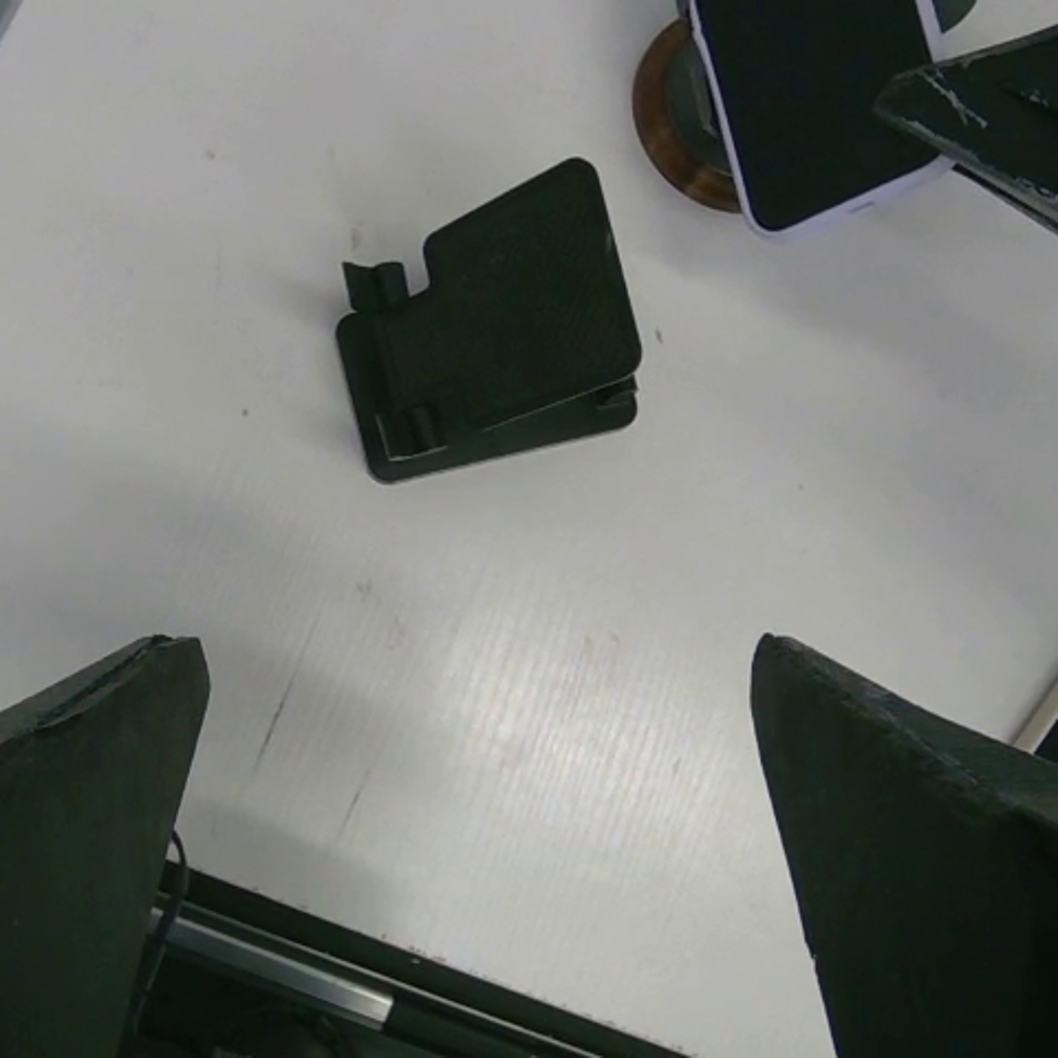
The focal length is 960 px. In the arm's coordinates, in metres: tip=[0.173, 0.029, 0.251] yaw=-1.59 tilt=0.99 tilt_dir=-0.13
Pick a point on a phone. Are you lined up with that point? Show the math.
Phone: pixel (816, 102)
Spot straight below the gripper: (385, 645)
Gap right in the picture ≈ 0.143 m
Gap up in the picture ≈ 0.189 m
Picture right, in the arm's axes = (cos(yaw), sin(yaw)) = (cos(-1.59), sin(-1.59)) = (-0.019, -1.000)
Picture up, in the arm's axes = (-sin(yaw), cos(yaw)) = (1.000, -0.019)
Move = gap right × picture right + gap up × picture up = 0.143 × (-0.019, -1.000) + 0.189 × (1.000, -0.019) = (0.186, -0.147) m
Target = tip + move = (0.173, 0.029) + (0.186, -0.147) = (0.359, -0.118) m
Length of the move = √(0.186² + (-0.147)²) = 0.237 m
Lined up (within 0.02 m)? 0.237 ≥ 0.02, so no
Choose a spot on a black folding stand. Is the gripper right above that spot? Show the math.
Black folding stand: pixel (494, 331)
Spot straight below the gripper: (385, 645)
Gap right in the picture ≈ 0.029 m
Gap up in the picture ≈ 0.101 m
Picture right, in the arm's axes = (cos(yaw), sin(yaw)) = (cos(-1.59), sin(-1.59)) = (-0.019, -1.000)
Picture up, in the arm's axes = (-sin(yaw), cos(yaw)) = (1.000, -0.019)
Move = gap right × picture right + gap up × picture up = 0.029 × (-0.019, -1.000) + 0.101 × (1.000, -0.019) = (0.100, -0.031) m
Target = tip + move = (0.173, 0.029) + (0.100, -0.031) = (0.273, -0.002) m
Length of the move = √(0.100² + (-0.031)²) = 0.105 m
Lined up (within 0.02 m)? 0.105 ≥ 0.02, so no
